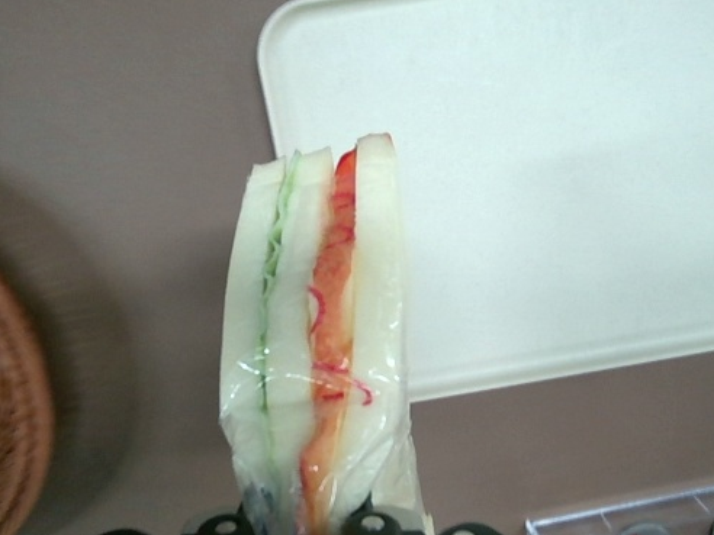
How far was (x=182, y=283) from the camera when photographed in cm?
38.6

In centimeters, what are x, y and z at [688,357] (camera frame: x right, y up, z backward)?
(24.4, -6.6, -39.7)

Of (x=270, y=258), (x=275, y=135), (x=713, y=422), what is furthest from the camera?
(x=713, y=422)

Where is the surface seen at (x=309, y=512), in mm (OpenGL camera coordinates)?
(-11, -57, -128)

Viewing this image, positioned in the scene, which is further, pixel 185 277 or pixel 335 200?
pixel 185 277

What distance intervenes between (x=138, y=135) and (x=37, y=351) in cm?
14.6

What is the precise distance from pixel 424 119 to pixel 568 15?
0.355 ft

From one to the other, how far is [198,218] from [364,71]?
0.143 m

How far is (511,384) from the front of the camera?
40.2 cm

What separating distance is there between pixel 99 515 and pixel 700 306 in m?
0.468

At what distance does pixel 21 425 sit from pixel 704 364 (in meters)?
0.463

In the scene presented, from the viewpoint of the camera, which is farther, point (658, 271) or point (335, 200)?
point (658, 271)

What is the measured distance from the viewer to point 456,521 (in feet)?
1.397

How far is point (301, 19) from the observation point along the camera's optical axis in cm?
35.0

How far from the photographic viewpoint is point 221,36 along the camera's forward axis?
13.96 inches

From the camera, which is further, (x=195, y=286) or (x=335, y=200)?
(x=195, y=286)

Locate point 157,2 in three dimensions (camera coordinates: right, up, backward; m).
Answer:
(-0.119, 0.159, -0.351)

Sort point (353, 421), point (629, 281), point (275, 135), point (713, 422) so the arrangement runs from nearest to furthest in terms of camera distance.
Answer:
point (353, 421), point (275, 135), point (629, 281), point (713, 422)

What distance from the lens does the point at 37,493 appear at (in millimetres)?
355

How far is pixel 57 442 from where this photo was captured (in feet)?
1.343

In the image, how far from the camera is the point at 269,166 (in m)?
0.207

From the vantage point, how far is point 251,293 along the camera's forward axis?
0.169 metres

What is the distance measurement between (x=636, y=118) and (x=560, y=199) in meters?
0.070
